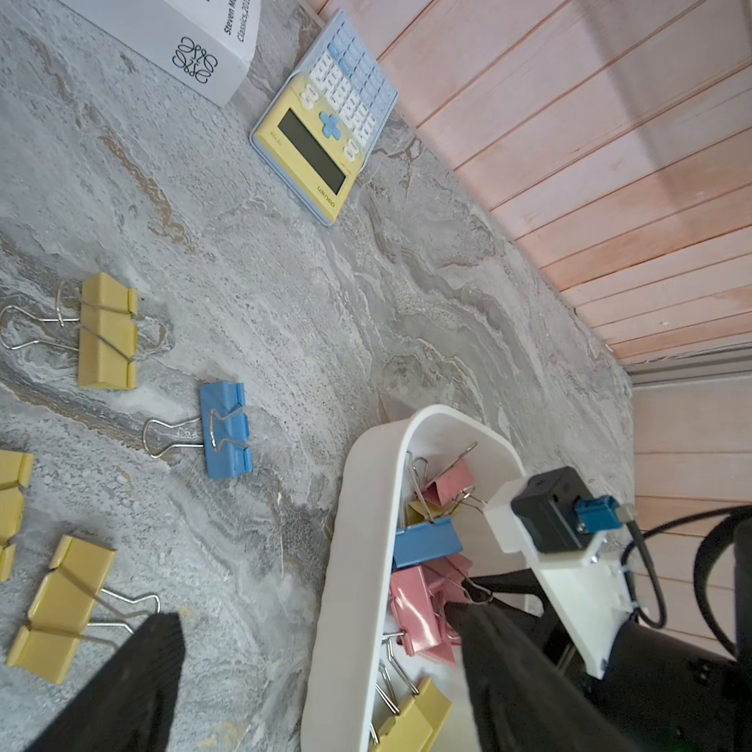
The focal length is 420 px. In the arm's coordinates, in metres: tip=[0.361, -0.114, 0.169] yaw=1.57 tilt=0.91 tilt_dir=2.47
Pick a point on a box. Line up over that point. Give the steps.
Box: at (197, 37)
Going straight down, the gripper lands at: (131, 542)
Offset right in the picture ≈ 0.003 m
Offset up in the picture ≈ 0.251 m
Picture right, in the arm's axes = (cos(yaw), sin(yaw)) = (cos(1.57), sin(1.57)) = (0.001, 1.000)
Picture up, in the arm's axes = (-sin(yaw), cos(yaw)) = (-1.000, 0.001)
Move = offset right × picture right + offset up × picture up = 0.003 × (0.001, 1.000) + 0.251 × (-1.000, 0.001) = (-0.251, 0.003) m
Goal = tip + move = (0.361, -0.114) + (-0.251, 0.003) = (0.110, -0.111) m
Distance to move = √((-0.251)² + 0.003²) = 0.251 m
Lined up before the move (within 0.02 m)? 0.251 ≥ 0.02, so no
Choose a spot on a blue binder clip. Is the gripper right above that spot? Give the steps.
Blue binder clip: at (222, 418)
Going straight down, the gripper lands at: (131, 542)
Offset right in the picture ≈ 0.036 m
Offset up in the picture ≈ 0.059 m
Picture right, in the arm's axes = (cos(yaw), sin(yaw)) = (cos(1.57), sin(1.57)) = (0.001, 1.000)
Picture up, in the arm's axes = (-sin(yaw), cos(yaw)) = (-1.000, 0.001)
Move = offset right × picture right + offset up × picture up = 0.036 × (0.001, 1.000) + 0.059 × (-1.000, 0.001) = (-0.059, 0.036) m
Goal = tip + move = (0.361, -0.114) + (-0.059, 0.036) = (0.302, -0.078) m
Distance to move = √((-0.059)² + 0.036²) = 0.069 m
Lined up (within 0.02 m)? 0.069 ≥ 0.02, so no
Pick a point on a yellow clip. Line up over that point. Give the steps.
Yellow clip: at (42, 651)
Going straight down, the gripper lands at: (131, 542)
Offset right in the picture ≈ -0.035 m
Offset up in the picture ≈ -0.036 m
Picture right, in the arm's axes = (cos(yaw), sin(yaw)) = (cos(1.57), sin(1.57)) = (0.001, 1.000)
Picture up, in the arm's axes = (-sin(yaw), cos(yaw)) = (-1.000, 0.001)
Move = offset right × picture right + offset up × picture up = -0.035 × (0.001, 1.000) + (-0.036) × (-1.000, 0.001) = (0.036, -0.035) m
Goal = tip + move = (0.361, -0.114) + (0.036, -0.035) = (0.397, -0.149) m
Distance to move = √(0.036² + (-0.035)²) = 0.050 m
Lined up before the move (within 0.02 m)? 0.050 ≥ 0.02, so no
